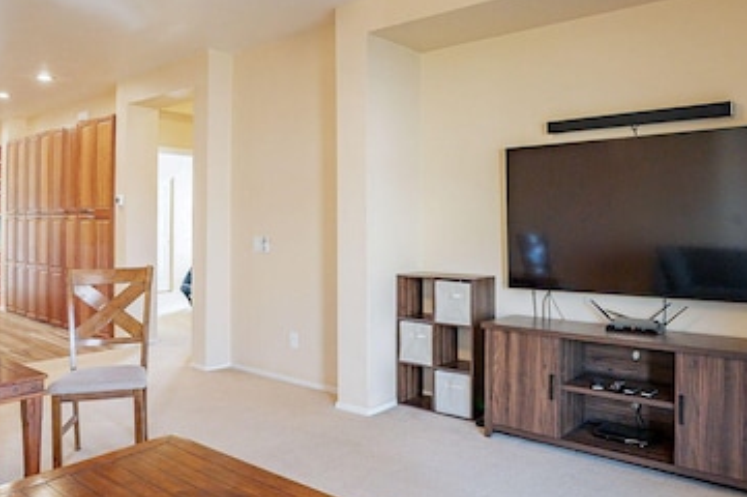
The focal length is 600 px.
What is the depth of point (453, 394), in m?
3.885
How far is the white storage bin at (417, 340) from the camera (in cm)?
403.5
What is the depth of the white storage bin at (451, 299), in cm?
386.5
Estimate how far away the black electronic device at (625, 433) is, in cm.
329.2
